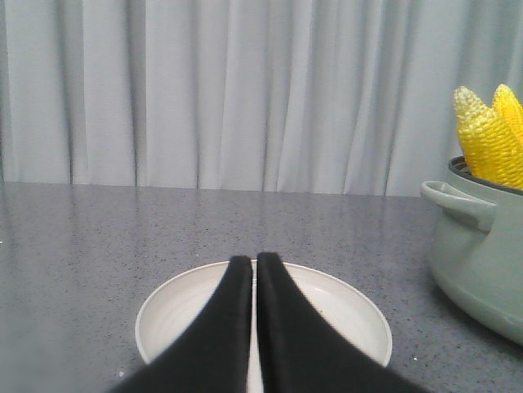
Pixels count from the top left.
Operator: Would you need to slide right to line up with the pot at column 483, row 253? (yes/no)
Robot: yes
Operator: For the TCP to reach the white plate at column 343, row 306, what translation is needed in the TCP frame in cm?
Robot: Using the gripper's own axes, the move from the fingertips to the white plate at column 343, row 306 is 8.3 cm to the right, 16.9 cm down and 19.5 cm forward.
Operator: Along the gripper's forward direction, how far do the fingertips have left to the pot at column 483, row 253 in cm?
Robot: The fingertips would come level with the pot at column 483, row 253 after a forward move of 18.7 cm.
